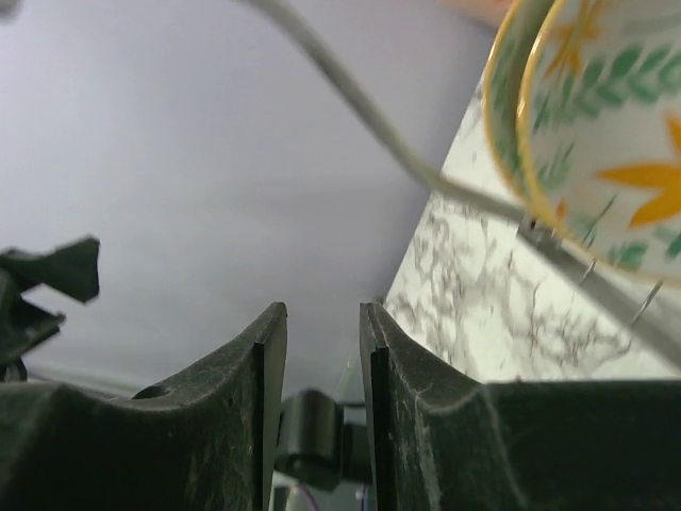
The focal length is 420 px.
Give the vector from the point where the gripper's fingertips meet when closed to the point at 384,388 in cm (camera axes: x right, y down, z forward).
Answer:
(1.5, 0.7, -6.9)

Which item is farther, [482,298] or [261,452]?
[482,298]

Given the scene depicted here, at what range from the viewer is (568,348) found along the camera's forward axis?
0.918 feet

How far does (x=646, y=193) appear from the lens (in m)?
0.171

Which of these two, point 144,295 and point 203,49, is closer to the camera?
point 203,49

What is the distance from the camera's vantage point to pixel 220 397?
6.8 centimetres

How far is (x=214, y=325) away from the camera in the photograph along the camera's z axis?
28.06 inches

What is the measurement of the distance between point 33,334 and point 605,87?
455 mm

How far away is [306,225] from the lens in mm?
650

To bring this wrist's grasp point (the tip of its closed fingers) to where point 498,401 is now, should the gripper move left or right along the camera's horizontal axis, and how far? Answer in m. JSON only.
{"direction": "right", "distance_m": 0.020}

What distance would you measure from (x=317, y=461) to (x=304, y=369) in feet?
1.179

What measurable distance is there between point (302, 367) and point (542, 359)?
0.527 metres

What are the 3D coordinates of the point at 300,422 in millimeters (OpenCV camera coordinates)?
(-43, 169, 429)

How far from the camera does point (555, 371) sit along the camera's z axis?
0.938 feet

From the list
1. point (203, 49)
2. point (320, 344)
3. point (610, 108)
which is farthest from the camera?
point (320, 344)

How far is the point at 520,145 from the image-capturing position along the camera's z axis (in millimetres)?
146

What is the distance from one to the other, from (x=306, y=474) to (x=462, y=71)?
0.535 m

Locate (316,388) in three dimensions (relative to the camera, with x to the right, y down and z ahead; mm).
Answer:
(-49, 245, 785)

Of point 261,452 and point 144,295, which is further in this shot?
point 144,295

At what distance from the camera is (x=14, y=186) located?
59.5cm

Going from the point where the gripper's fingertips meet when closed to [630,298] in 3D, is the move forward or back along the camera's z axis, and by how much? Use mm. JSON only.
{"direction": "forward", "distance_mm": 96}

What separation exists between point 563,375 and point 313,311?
1.577 ft

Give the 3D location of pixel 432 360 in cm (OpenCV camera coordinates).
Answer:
(2.0, 2.2, 9.1)

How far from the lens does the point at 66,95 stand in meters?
0.549

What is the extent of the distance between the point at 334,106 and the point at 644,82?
0.459m

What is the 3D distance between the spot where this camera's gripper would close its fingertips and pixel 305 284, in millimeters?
547

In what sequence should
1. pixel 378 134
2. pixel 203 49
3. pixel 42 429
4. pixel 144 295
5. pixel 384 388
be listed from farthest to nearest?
pixel 144 295 → pixel 203 49 → pixel 378 134 → pixel 384 388 → pixel 42 429
